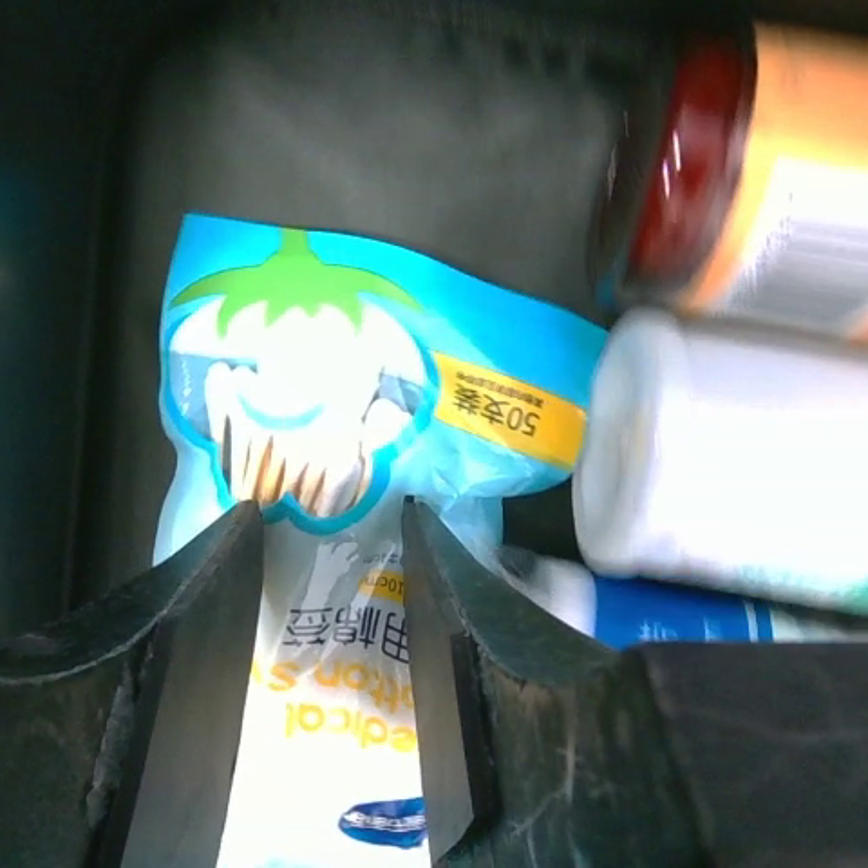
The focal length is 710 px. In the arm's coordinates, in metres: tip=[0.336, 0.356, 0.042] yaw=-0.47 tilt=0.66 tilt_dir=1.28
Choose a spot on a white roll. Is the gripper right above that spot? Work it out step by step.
White roll: pixel (751, 460)
Where the gripper would land: (332, 518)
Offset right in the image ≈ 0.071 m
Offset up in the image ≈ 0.022 m
Image right, in the arm's axes = (cos(yaw), sin(yaw)) = (cos(-0.47), sin(-0.47)) = (0.892, -0.453)
Image up, in the arm's axes = (-sin(yaw), cos(yaw)) = (0.453, 0.892)
Move = offset right × image right + offset up × image up = 0.071 × (0.892, -0.453) + 0.022 × (0.453, 0.892) = (0.073, -0.013) m
Goal = tip + move = (0.336, 0.356) + (0.073, -0.013) = (0.409, 0.343) m
Length of the move = √(0.073² + (-0.013)²) = 0.074 m
Lined up (within 0.02 m)? 0.074 ≥ 0.02, so no
